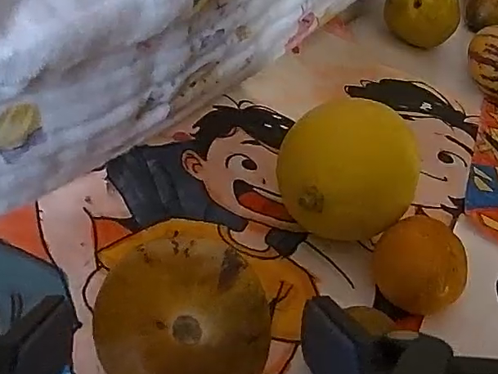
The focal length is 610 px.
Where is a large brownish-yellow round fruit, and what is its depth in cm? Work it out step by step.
Location: (181, 317)
Endpoints: (97, 355), (268, 300)
Apparent size = sqrt((268 - 97)**2 + (355 - 300)**2) = 180 px
Real size ~ 4.7 cm
Distance = focal length * real size / apparent size = 610 * 4.7 / 180 = 15.9 cm
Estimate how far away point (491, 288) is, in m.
0.23
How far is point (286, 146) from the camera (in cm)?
22.4
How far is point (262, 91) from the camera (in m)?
0.31
